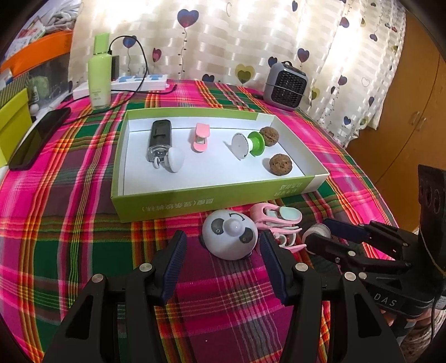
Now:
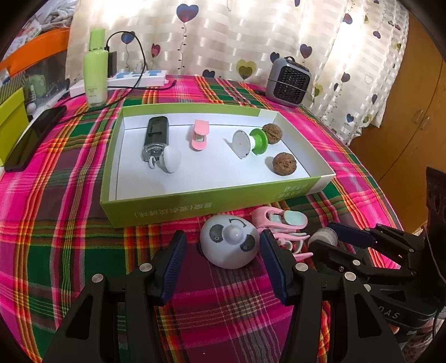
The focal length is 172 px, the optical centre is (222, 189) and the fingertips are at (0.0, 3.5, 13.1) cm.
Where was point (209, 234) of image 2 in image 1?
[210, 227]
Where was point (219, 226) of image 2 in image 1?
[220, 220]
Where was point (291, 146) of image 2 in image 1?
[287, 147]
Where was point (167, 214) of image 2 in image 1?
[172, 209]
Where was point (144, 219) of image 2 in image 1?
[151, 213]
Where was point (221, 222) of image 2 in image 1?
[221, 216]
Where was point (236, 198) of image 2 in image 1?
[236, 195]
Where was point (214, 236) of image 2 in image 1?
[216, 229]
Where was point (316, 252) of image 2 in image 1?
[313, 246]
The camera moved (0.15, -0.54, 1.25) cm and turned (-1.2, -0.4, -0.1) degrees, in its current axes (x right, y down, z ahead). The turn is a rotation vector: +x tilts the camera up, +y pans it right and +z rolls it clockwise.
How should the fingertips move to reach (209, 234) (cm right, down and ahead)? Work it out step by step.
Same point in image 1: (210, 227)
Lens distortion: small
Corrected for the turn = (210, 227) rotated by (1.2, 0.4, 0.1) degrees = (211, 223)
Shift in y = 223 - 234 = -11 px
Pixels from centre = 223 - 189 = 34 px
Depth = (focal length * move down - pixels from centre * move ahead) / shift = (172 * (-0.54) - 34 * 1.25) / (-11) = (-92.88 - 42.5) / (-11) = -135.38 / (-11) = 12.3 cm
Right of the camera = (x - centre x) * depth / focal length = (209 - 222) * 12.3 / 172 = -0.9 cm
Down from the camera = (y - centre y) * depth / focal length = (234 - 189) * 12.3 / 172 = 3.2 cm
Offset = (right, down, depth) - fingertips = (-0.9, 3.2, 12.3) - (0.0, 3.5, 13.1) = (-0.9, -0.3, -0.8) cm
Between the fingers? yes
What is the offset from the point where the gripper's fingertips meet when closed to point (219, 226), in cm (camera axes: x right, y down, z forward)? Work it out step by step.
Same point in image 1: (220, 220)
Lens distortion: small
Corrected for the turn = (220, 220) rotated by (1.2, 0.4, 0.1) degrees = (221, 216)
Shift in y = 216 - 226 = -10 px
Pixels from centre = 216 - 189 = 27 px
Depth = (focal length * move down - pixels from centre * move ahead) / shift = (172 * (-0.54) - 27 * 1.25) / (-10) = (-92.88 - 33.75) / (-10) = -126.63 / (-10) = 12.7 cm
Right of the camera = (x - centre x) * depth / focal length = (219 - 222) * 12.7 / 172 = -0.2 cm
Down from the camera = (y - centre y) * depth / focal length = (226 - 189) * 12.7 / 172 = 2.7 cm
Offset = (right, down, depth) - fingertips = (-0.2, 2.7, 12.7) - (0.0, 3.5, 13.1) = (-0.2, -0.8, -0.4) cm
Between the fingers? yes
